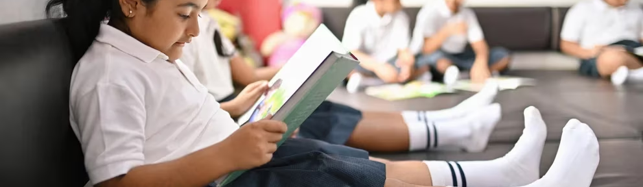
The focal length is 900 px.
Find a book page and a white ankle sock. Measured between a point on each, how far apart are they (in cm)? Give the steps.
Book page: at (294, 73), depth ≈ 157.6 cm
White ankle sock: at (458, 108), depth ≈ 213.0 cm
Gap across the image ≈ 37.9 cm
Depth gap = 213.0 - 157.6 = 55.4 cm
Straight-line distance = sqrt(gap across the image^2 + depth gap^2) = sqrt(37.9^2 + 55.4^2) = 67.1 cm
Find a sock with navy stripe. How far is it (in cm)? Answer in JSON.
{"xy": [454, 130], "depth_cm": 197.4}
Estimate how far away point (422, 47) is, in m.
3.058
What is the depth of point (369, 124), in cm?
196.2
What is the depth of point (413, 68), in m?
2.935
